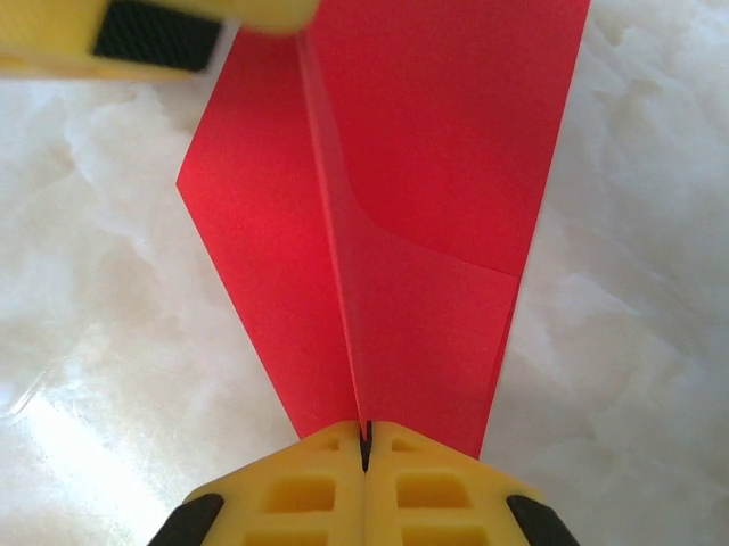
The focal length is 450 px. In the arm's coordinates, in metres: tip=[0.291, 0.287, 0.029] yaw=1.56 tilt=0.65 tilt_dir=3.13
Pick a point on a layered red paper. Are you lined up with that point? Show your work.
Layered red paper: at (362, 176)
Spot straight below the gripper: (366, 433)
Gap right in the picture ≈ -0.001 m
Gap up in the picture ≈ 0.067 m
Picture right, in the arm's axes = (cos(yaw), sin(yaw)) = (cos(1.56), sin(1.56)) = (0.011, 1.000)
Picture up, in the arm's axes = (-sin(yaw), cos(yaw)) = (-1.000, 0.011)
Move = gap right × picture right + gap up × picture up = -0.001 × (0.011, 1.000) + 0.067 × (-1.000, 0.011) = (-0.067, 0.000) m
Goal = tip + move = (0.291, 0.287) + (-0.067, 0.000) = (0.224, 0.287) m
Distance to move = √((-0.067)² + 0.000²) = 0.067 m
Lined up (within 0.02 m)? 0.067 ≥ 0.02, so no
